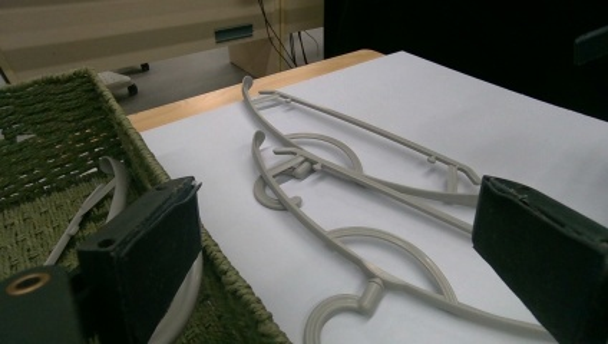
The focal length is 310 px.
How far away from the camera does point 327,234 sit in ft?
0.957

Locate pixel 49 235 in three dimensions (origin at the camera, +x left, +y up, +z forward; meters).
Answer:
(0.227, -0.058, 0.275)

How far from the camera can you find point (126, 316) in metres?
0.063

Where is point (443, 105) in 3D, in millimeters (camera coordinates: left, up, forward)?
(-238, 111, 522)

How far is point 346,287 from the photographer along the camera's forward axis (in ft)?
0.844

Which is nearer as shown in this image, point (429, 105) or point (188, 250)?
point (188, 250)

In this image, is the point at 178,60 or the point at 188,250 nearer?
the point at 188,250

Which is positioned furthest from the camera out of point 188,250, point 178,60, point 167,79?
point 178,60

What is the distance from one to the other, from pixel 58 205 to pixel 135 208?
0.994 ft

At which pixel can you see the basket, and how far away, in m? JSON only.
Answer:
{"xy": [135, 144], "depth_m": 0.203}

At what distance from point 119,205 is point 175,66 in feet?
6.786

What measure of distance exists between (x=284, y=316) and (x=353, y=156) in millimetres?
206

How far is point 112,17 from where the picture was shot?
117.5 centimetres

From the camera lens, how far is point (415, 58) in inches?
27.55

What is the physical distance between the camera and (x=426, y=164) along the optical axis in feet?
1.287

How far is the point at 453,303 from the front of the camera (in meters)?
0.245

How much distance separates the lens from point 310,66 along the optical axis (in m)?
0.659

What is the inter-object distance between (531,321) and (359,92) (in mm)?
406

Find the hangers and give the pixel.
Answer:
(387, 237)
